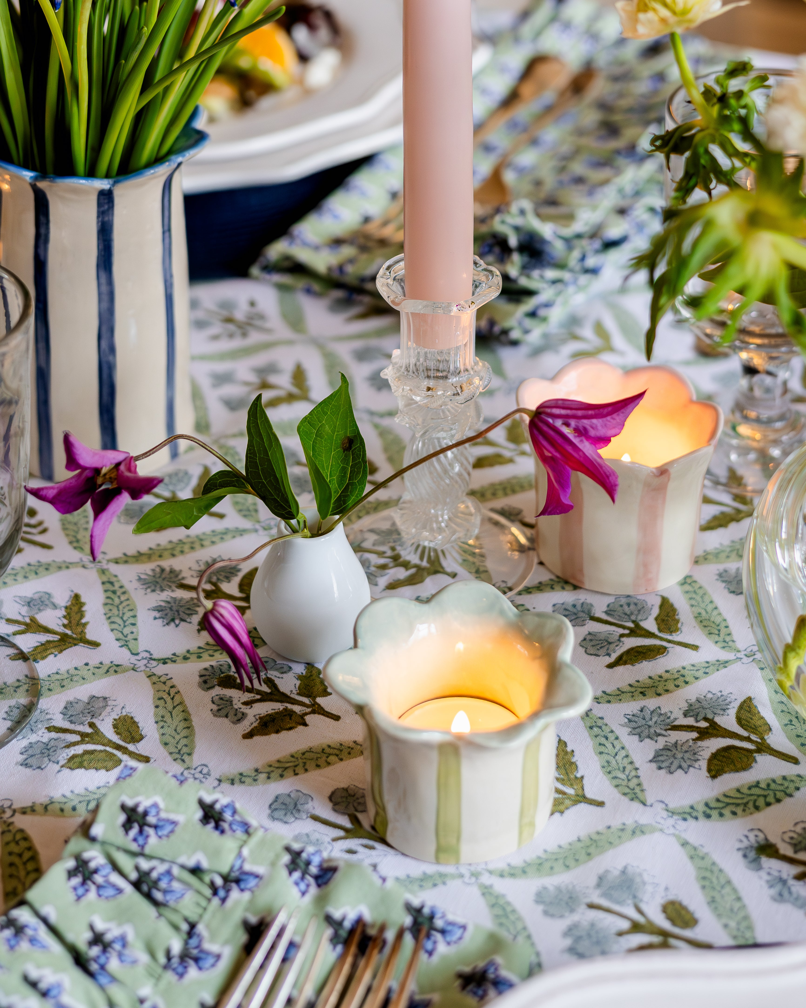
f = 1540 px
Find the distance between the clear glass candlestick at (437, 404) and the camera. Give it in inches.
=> 21.0in.
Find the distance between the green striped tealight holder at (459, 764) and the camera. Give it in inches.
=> 17.6in.
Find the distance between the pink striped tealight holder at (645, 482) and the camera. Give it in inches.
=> 21.3in.
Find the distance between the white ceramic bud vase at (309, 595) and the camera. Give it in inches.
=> 20.7in.
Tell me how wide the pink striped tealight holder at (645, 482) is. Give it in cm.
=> 8.5cm.
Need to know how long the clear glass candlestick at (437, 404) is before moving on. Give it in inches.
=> 4.0in.
